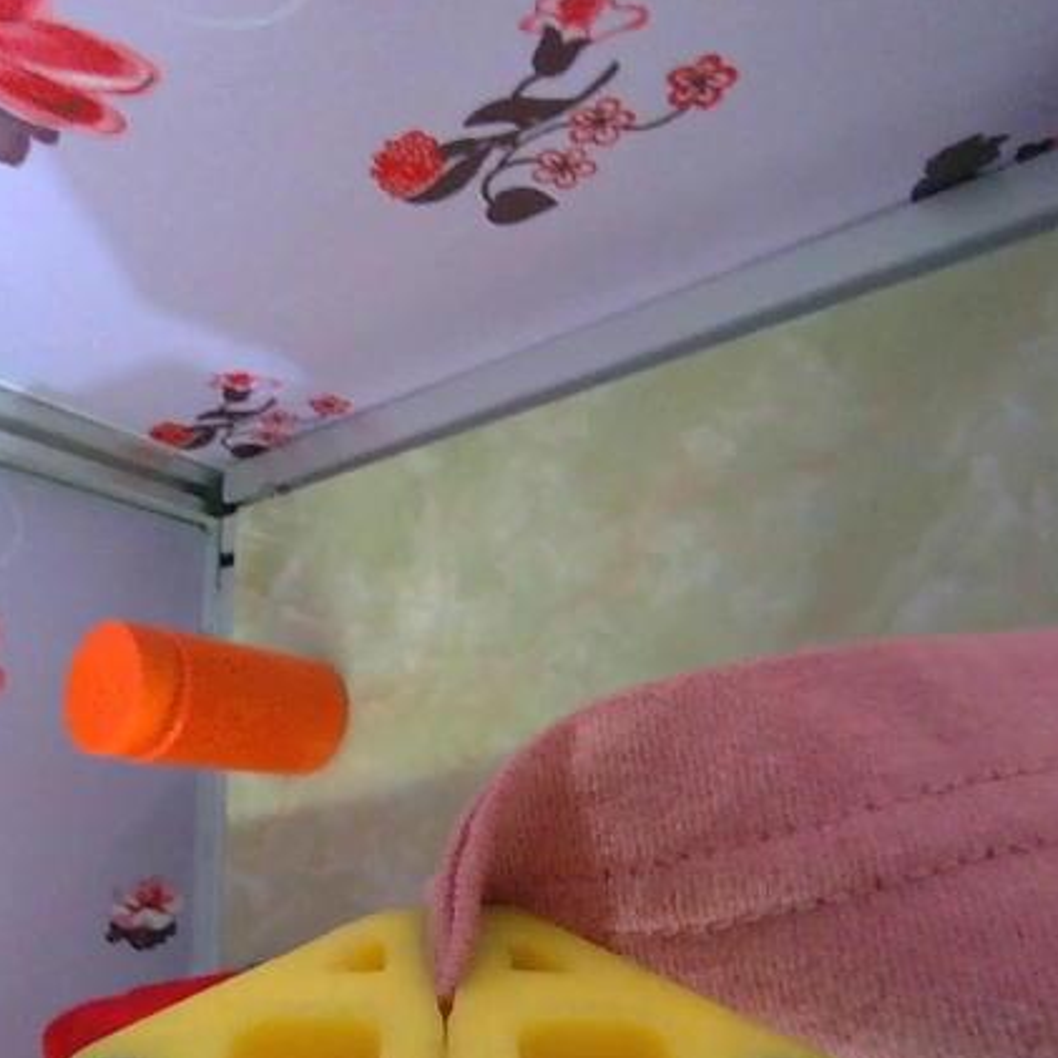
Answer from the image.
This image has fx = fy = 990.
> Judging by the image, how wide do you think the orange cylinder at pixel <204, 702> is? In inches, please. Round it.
2 in
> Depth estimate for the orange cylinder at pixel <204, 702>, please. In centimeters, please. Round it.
37 cm
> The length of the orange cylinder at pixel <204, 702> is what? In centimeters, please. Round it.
12 cm
